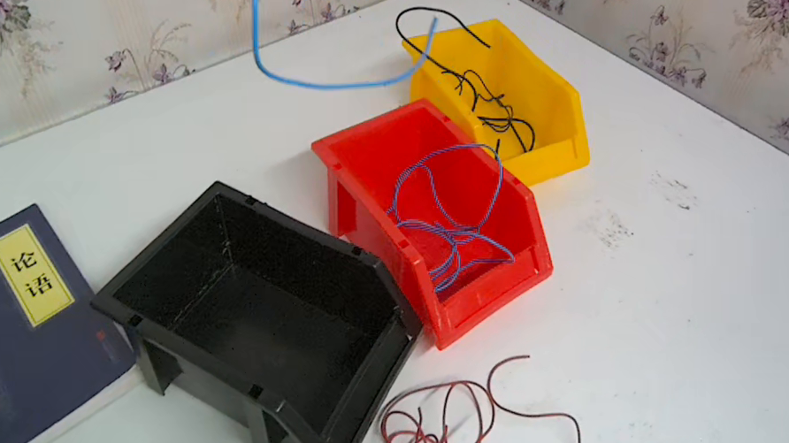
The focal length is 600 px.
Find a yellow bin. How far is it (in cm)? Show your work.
Location: (478, 67)
Endpoints: (433, 43), (588, 159)
Apparent size = sqrt((588 - 433)^2 + (159 - 43)^2) = 194 px
Physical size ≈ 19.5 cm
Distance = focal length * physical size / apparent size = 600 * 19.5 / 194 = 60.3 cm
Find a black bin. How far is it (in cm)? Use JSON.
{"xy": [271, 318], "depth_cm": 45.7}
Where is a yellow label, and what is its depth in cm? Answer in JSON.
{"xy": [35, 281], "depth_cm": 44.9}
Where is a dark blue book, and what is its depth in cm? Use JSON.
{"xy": [0, 359], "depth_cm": 40.7}
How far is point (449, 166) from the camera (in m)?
0.533
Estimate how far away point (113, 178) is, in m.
0.544
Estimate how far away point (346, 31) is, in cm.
75.4
